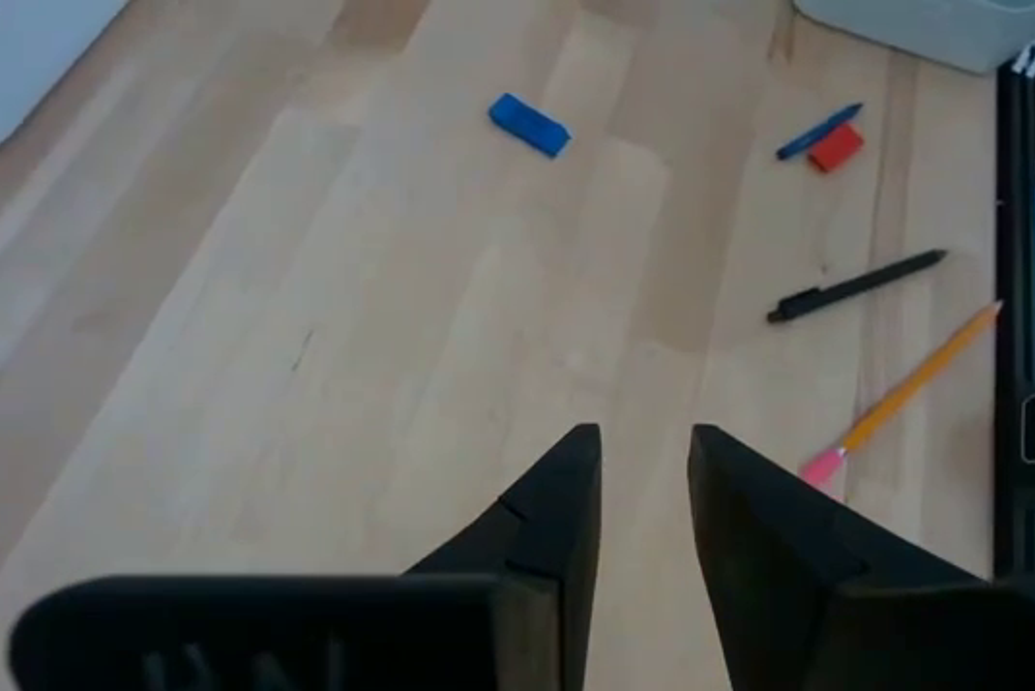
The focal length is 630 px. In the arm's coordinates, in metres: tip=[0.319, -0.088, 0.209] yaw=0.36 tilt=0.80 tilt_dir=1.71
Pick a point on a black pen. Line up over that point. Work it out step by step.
Black pen: at (801, 302)
Where the gripper would land: (512, 574)
Error right in the picture ≈ 0.166 m
Error up in the picture ≈ 0.157 m
Picture right, in the arm's axes = (cos(yaw), sin(yaw)) = (cos(0.36), sin(0.36)) = (0.936, 0.352)
Picture up, in the arm's axes = (-sin(yaw), cos(yaw)) = (-0.352, 0.936)
Move = error right × picture right + error up × picture up = 0.166 × (0.936, 0.352) + 0.157 × (-0.352, 0.936) = (0.100, 0.205) m
Goal = tip + move = (0.319, -0.088) + (0.100, 0.205) = (0.419, 0.117) m
Length of the move = √(0.100² + 0.205²) = 0.228 m
Lined up to begin with (within 0.02 m)? 0.228 ≥ 0.02, so no
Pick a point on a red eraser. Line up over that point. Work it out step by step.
Red eraser: at (840, 146)
Where the gripper would land: (512, 574)
Error right in the picture ≈ 0.213 m
Error up in the picture ≈ 0.282 m
Picture right, in the arm's axes = (cos(yaw), sin(yaw)) = (cos(0.36), sin(0.36)) = (0.936, 0.352)
Picture up, in the arm's axes = (-sin(yaw), cos(yaw)) = (-0.352, 0.936)
Move = error right × picture right + error up × picture up = 0.213 × (0.936, 0.352) + 0.282 × (-0.352, 0.936) = (0.100, 0.339) m
Goal = tip + move = (0.319, -0.088) + (0.100, 0.339) = (0.419, 0.251) m
Length of the move = √(0.100² + 0.339²) = 0.353 m
Lined up to begin with (within 0.02 m)? 0.353 ≥ 0.02, so no
